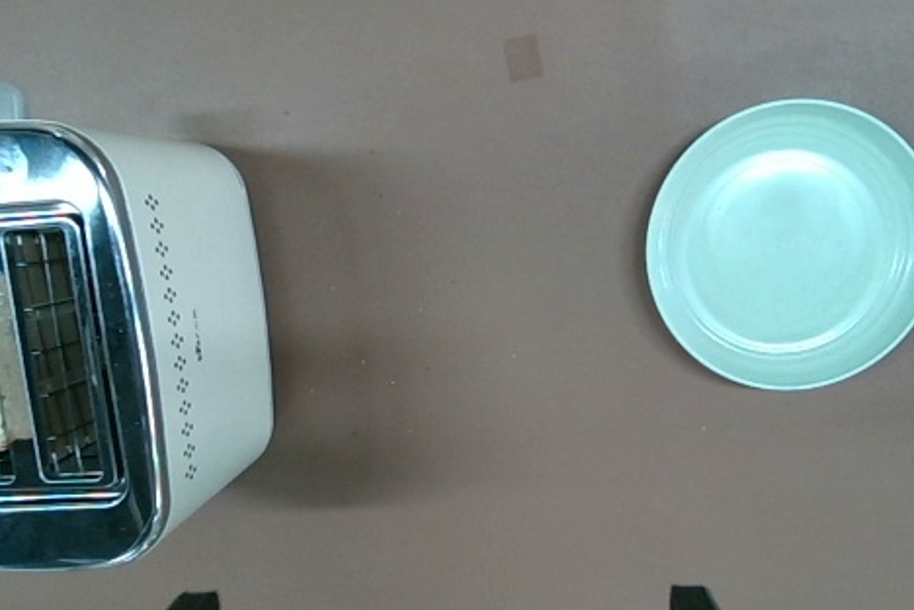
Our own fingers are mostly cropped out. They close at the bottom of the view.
Is the toaster seen at [116, 247] found on the right side of the jaws from the camera's view? (yes/no) Answer: No
Would lining up on the blue plate seen at [797, 221] mean heading right? (yes/no) Answer: Yes
How far in front of the tool tip does the toaster seen at [116, 247] sit along the approach axis, ignoring sideways offset? Give it in inches. Tell me briefly. Answer: 9.2 inches ahead.
Give the along-axis distance from the fingertip plane to the blue plate seen at [797, 221]. Give it in inches. Tell me briefly. Answer: 14.8 inches.
